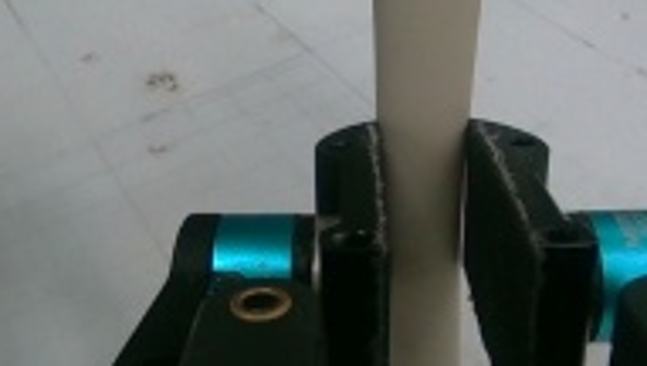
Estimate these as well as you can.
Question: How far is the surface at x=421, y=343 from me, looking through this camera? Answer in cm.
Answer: approx. 11.8 cm

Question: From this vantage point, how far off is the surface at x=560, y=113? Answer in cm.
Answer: approx. 35.4 cm

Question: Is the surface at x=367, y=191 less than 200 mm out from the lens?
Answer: yes

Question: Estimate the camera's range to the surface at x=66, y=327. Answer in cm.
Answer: approx. 28.3 cm

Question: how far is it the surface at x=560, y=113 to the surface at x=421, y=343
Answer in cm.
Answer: approx. 26.4 cm

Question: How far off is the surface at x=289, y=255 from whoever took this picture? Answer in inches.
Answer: approx. 3.2 in

